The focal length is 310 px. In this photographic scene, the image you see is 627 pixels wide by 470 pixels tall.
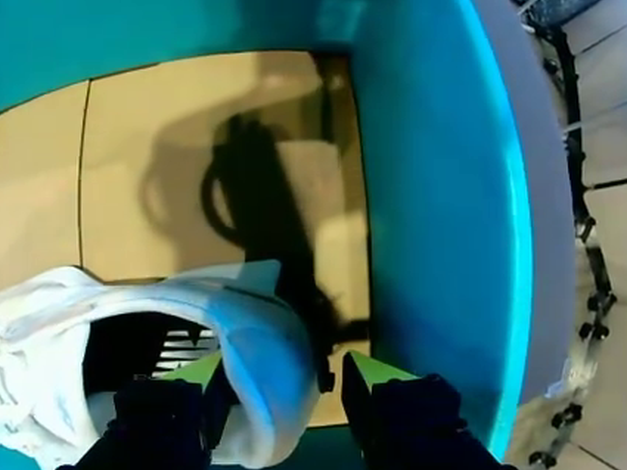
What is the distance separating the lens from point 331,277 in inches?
8.08

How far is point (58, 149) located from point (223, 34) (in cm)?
16.1

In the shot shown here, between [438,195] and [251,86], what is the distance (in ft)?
0.52

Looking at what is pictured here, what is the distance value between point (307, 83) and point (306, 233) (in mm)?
110

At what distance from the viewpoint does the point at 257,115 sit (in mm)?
203

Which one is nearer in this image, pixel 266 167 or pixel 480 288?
pixel 480 288

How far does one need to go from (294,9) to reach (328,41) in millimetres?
44

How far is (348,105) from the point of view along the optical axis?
8.32 inches

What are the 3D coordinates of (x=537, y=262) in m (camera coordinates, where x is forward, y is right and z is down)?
(0.233, 0.208, 0.026)

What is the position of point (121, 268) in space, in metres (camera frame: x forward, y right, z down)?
(0.187, -0.133, 0.024)

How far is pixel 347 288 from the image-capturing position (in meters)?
0.21

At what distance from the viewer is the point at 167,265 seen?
0.19 metres

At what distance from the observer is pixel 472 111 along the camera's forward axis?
0.09 meters

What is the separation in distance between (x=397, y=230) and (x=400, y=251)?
0.036 feet

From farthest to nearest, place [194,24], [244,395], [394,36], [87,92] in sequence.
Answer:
[87,92], [194,24], [394,36], [244,395]

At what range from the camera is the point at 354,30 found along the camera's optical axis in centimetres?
18.3

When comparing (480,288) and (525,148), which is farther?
(525,148)

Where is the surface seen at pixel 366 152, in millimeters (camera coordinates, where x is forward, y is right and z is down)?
(204, 36, -55)

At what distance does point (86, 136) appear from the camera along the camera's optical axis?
18.6cm

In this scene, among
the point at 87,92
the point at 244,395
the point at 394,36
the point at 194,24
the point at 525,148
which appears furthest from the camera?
the point at 525,148

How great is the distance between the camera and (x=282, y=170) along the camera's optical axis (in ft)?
0.67

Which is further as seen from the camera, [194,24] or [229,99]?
[229,99]

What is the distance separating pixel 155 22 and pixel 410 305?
229 mm
